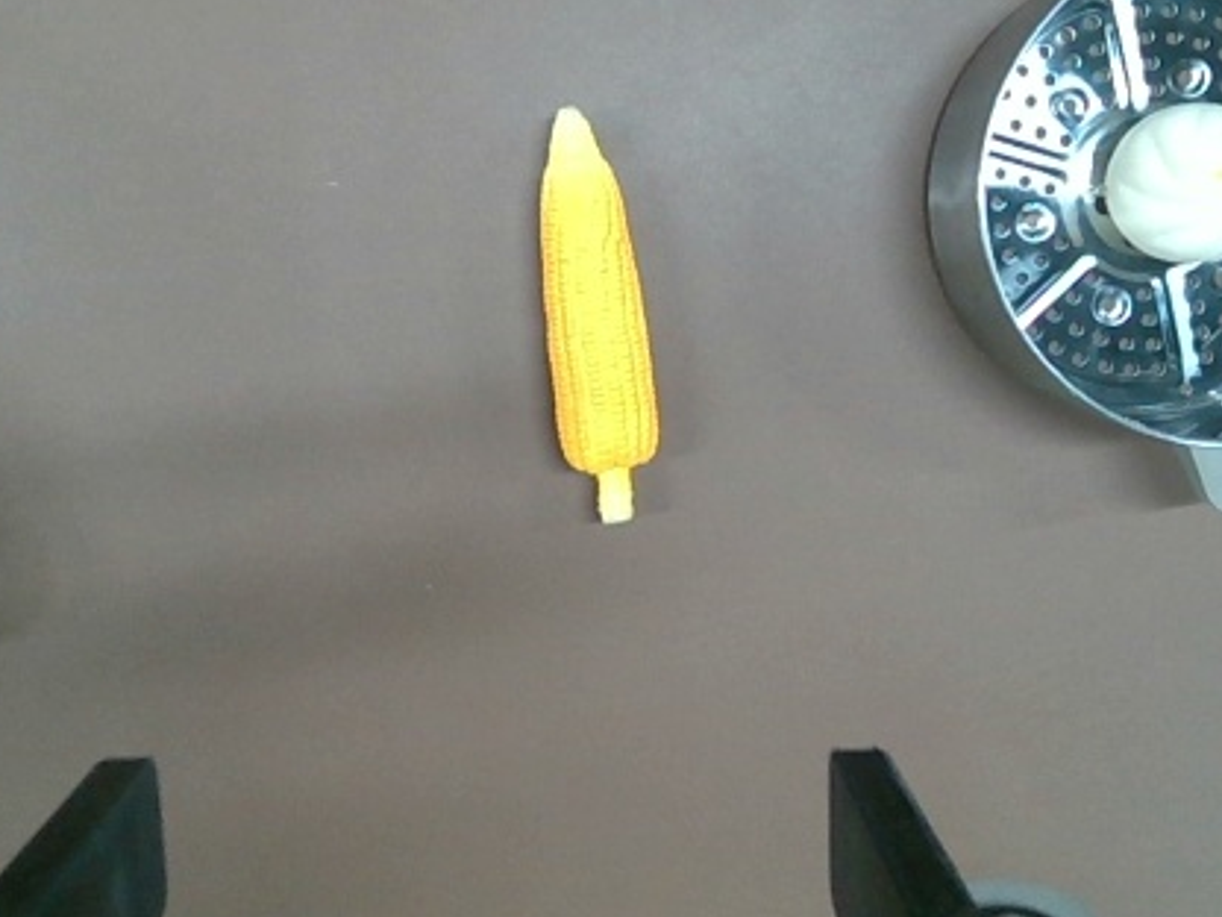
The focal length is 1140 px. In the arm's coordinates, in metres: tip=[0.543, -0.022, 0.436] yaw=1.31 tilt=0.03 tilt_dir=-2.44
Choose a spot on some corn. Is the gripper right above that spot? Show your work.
Corn: at (603, 395)
Going straight down, the gripper lands at: (563, 395)
Offset right in the picture ≈ 0.019 m
Offset up in the picture ≈ 0.001 m
Picture right, in the arm's axes = (cos(yaw), sin(yaw)) = (cos(1.31), sin(1.31)) = (0.258, 0.966)
Picture up, in the arm's axes = (-sin(yaw), cos(yaw)) = (-0.966, 0.258)
Move = offset right × picture right + offset up × picture up = 0.019 × (0.258, 0.966) + 0.001 × (-0.966, 0.258) = (0.004, 0.019) m
Goal = tip + move = (0.543, -0.022) + (0.004, 0.019) = (0.547, -0.003) m
Length of the move = √(0.004² + 0.019²) = 0.019 m
Lined up (within 0.02 m)? 0.019 < 0.02, so yes
